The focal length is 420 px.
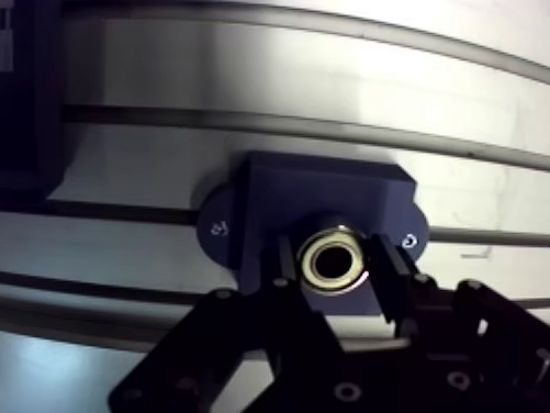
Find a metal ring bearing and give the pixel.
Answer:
(334, 263)

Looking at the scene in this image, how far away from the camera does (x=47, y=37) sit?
5.76 inches

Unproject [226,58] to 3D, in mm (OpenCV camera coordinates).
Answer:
(-21, -65, 177)

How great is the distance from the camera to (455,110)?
0.194 metres

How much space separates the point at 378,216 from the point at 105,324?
16.7cm

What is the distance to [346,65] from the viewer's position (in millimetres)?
182

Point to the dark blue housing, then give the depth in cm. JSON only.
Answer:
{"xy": [321, 192], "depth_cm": 18.0}

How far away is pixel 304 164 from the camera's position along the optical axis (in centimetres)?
18.4

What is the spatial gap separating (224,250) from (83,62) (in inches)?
4.39

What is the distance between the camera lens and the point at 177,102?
18.3 centimetres

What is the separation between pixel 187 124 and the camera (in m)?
0.191

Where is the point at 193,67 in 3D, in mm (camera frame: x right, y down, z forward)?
(-36, -62, 177)

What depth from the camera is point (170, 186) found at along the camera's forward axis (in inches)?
7.82

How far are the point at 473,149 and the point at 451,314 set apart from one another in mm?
132

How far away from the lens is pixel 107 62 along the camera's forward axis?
0.565ft

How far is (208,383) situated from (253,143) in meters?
0.116

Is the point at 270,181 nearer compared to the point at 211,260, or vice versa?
the point at 270,181

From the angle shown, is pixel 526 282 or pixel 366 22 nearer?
pixel 366 22

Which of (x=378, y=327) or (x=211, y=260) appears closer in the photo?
(x=211, y=260)
